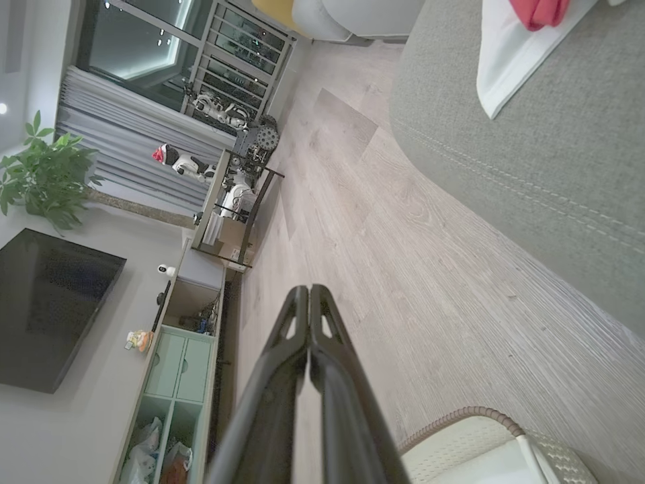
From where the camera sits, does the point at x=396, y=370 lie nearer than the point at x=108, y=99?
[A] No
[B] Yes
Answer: [B]
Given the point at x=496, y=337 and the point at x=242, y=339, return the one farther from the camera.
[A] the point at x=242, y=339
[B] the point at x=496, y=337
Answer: [A]
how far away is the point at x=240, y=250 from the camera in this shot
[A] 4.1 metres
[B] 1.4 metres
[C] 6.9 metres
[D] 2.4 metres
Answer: [D]
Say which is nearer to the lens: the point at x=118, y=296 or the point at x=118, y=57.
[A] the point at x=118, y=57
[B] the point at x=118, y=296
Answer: [B]
